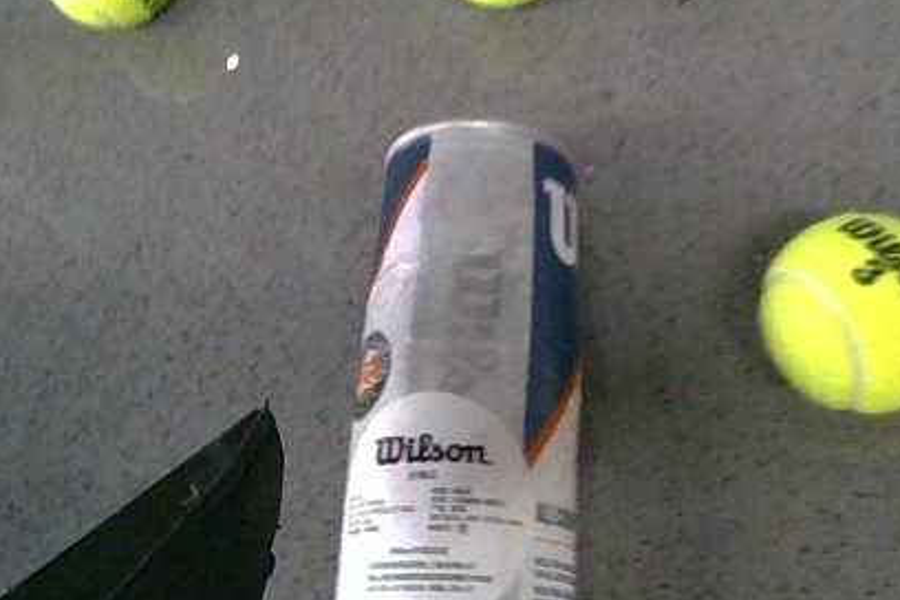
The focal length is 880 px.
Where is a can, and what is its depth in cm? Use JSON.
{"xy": [459, 435], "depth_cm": 26.0}
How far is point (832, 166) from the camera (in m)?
0.37
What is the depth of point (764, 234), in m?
0.36
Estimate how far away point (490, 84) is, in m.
0.43
